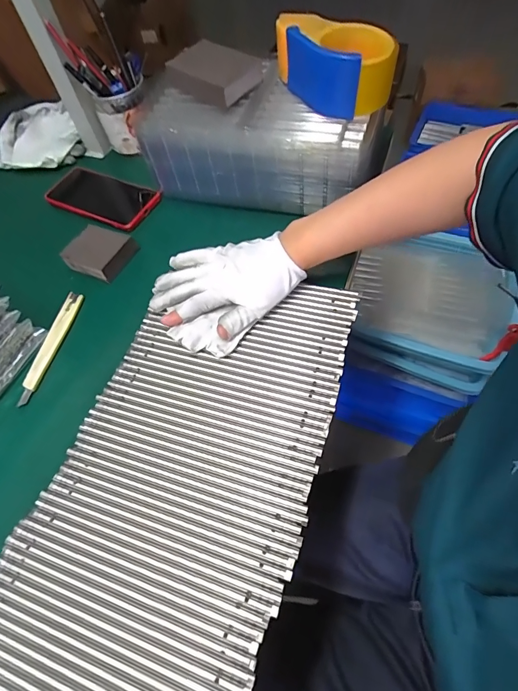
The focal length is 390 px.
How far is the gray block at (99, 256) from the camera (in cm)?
48.7
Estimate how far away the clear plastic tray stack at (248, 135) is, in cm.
48.2
